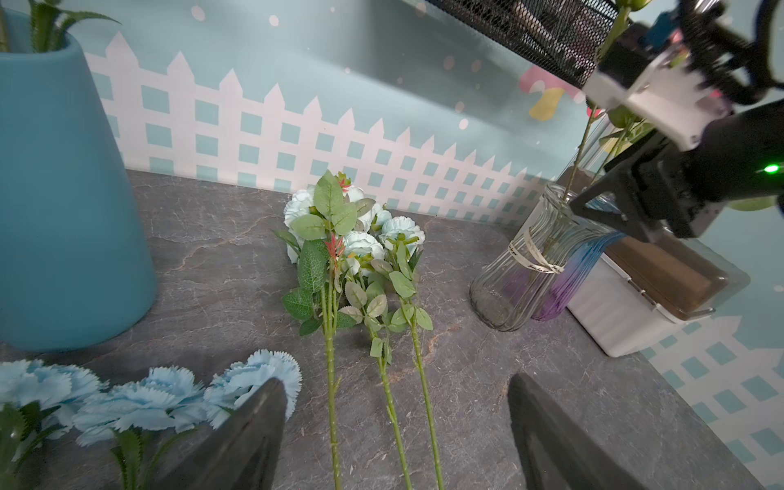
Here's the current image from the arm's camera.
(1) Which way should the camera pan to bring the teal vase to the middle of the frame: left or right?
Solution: left
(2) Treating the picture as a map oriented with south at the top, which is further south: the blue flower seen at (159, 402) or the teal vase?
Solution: the teal vase
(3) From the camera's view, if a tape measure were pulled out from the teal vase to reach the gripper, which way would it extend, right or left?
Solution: right
